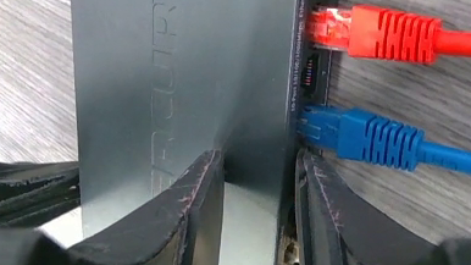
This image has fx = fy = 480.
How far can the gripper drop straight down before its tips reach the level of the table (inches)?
0.8 in.
